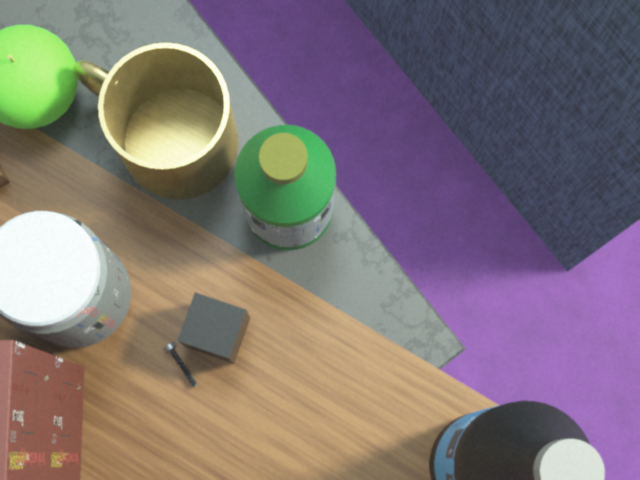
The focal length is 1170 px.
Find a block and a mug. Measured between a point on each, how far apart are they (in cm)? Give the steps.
Block: at (214, 328), depth: about 80.4 cm
Mug: at (166, 118), depth: about 87.9 cm
Gap across the image: about 15.9 cm
Depth gap = 87.9 - 80.4 = 7.5 cm
Distance = sqrt(gap across the image^2 + depth gap^2) = sqrt(15.9^2 + 7.5^2) = 17.6 cm
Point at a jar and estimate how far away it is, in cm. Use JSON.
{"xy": [60, 280], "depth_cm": 73.2}
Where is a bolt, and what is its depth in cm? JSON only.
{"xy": [180, 363], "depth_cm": 84.3}
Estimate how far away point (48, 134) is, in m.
0.881
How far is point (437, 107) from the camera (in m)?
1.748
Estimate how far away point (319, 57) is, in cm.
178.4
